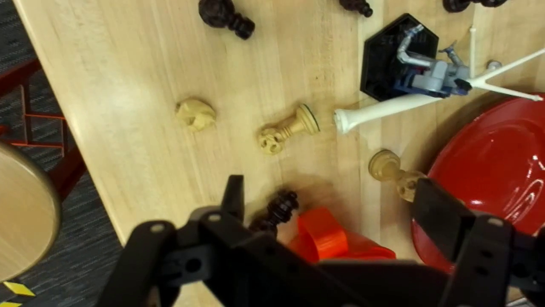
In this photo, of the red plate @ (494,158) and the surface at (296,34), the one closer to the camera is the surface at (296,34).
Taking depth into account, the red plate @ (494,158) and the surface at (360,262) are 15.2 in apart.
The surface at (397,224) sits 15.8 in from the camera.
